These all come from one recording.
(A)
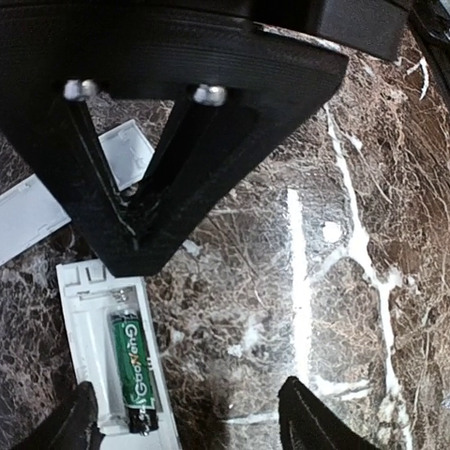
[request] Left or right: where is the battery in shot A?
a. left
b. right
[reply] a
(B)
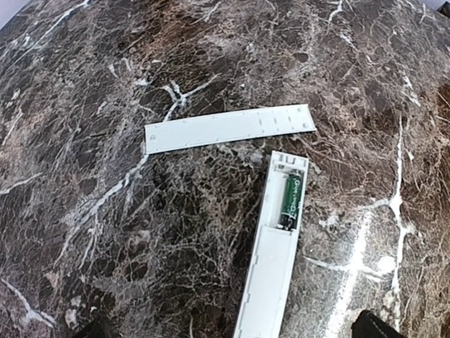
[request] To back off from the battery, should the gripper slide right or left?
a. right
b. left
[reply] b
